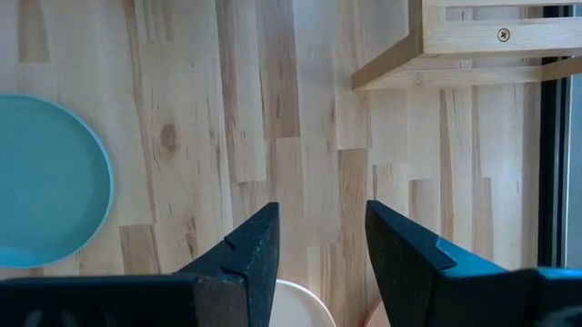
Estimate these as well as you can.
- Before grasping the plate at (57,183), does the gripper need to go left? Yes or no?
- yes
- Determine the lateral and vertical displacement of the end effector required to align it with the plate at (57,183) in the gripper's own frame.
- left: 282 mm, down: 81 mm
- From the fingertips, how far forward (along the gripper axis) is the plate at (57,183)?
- 205 mm
